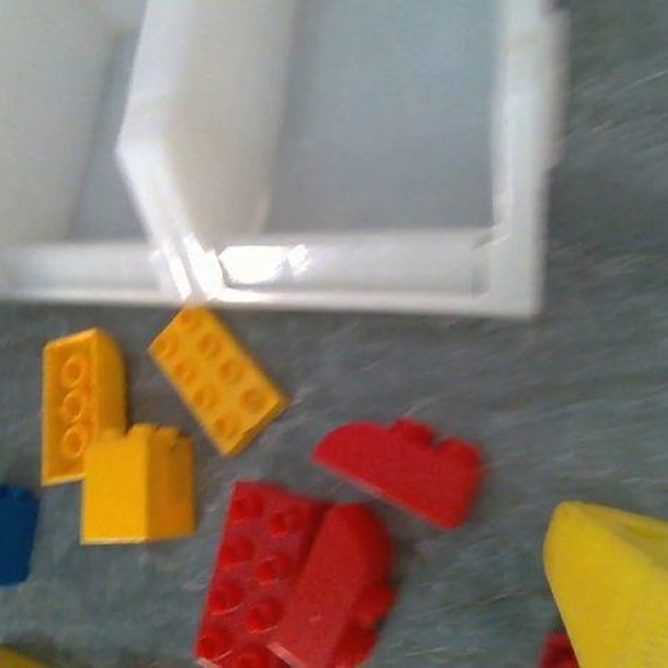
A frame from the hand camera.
**Question:** Relative to where the bins at (229,266) is in the frame, is the red bricks at (293,575) up or down?
**Answer:** Down

**Question:** Should the gripper move right or left so that it ends up farther from the bins at (229,266)?
**Answer:** Right

